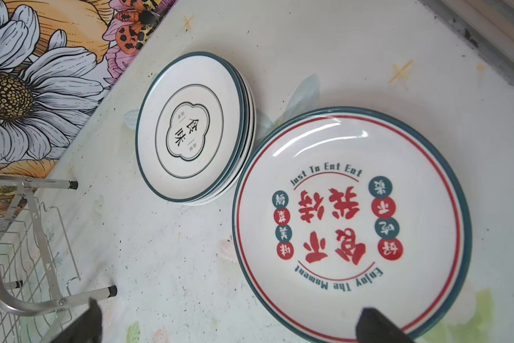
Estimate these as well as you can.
Question: Tell me the sideways offset of the plate at (353, 227) relative to the end effector. Measure in cm.
Answer: Best guess: 11.5 cm right.

Question: How far ahead of the fingertips is the plate at (353, 227), measured along the gripper's pointing direction? Measure in cm.
Answer: Still 13.1 cm.

